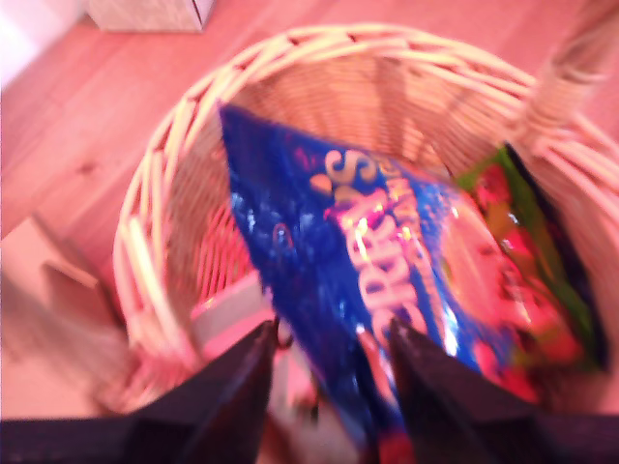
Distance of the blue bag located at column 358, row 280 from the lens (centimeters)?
~13.7 centimeters
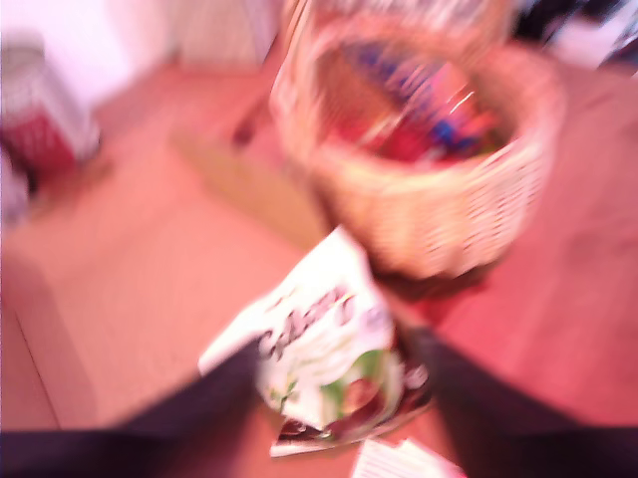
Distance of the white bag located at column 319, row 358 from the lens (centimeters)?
~25.9 centimeters
